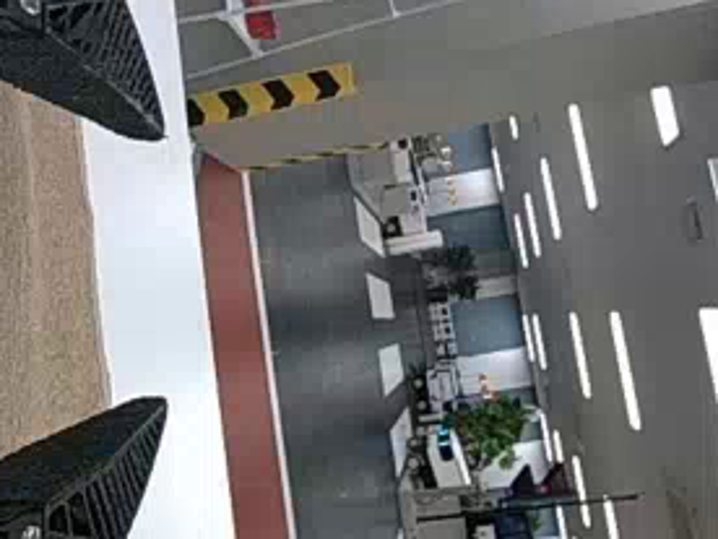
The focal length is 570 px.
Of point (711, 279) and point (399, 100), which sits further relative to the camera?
point (711, 279)

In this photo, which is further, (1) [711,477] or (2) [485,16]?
(1) [711,477]

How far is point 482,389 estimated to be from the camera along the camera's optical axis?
987.5cm

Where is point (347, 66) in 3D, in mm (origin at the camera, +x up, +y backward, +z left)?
(792, -2199, 44)

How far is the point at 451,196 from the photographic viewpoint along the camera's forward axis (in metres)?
10.27

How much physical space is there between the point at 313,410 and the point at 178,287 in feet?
11.54

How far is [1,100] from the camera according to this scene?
343 millimetres

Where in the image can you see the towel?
(6, 269)

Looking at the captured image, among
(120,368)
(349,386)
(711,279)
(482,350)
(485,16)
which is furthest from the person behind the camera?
(482,350)

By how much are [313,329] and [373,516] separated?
203.5 cm

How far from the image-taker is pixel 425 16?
7.022 ft

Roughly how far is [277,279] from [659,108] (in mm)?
2938

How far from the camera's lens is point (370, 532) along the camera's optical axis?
488.3 cm

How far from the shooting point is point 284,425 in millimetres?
3355

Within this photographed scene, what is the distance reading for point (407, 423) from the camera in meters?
7.95

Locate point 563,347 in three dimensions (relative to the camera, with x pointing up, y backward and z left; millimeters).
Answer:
(-1235, -8805, -3234)

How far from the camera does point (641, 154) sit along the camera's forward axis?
4.54 metres

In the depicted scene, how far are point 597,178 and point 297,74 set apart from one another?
4759 millimetres
